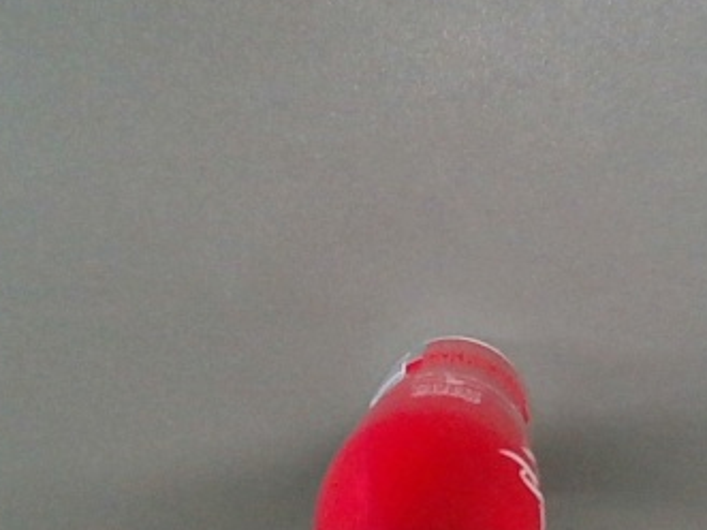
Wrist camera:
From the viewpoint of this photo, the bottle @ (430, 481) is 14.8 centimetres away.
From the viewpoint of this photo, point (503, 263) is 27.2 centimetres away.
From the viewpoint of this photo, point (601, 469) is 27.2 centimetres away.
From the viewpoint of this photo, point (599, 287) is 26.8 centimetres away.
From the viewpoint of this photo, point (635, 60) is 26.1 centimetres away.
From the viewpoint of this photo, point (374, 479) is 15.2 centimetres away.
